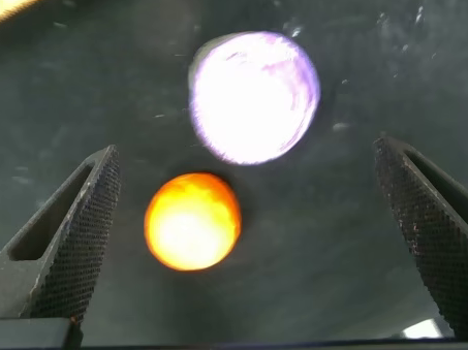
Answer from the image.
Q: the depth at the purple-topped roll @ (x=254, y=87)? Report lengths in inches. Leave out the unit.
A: 6.2
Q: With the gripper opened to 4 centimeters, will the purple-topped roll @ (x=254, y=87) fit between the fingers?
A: No.
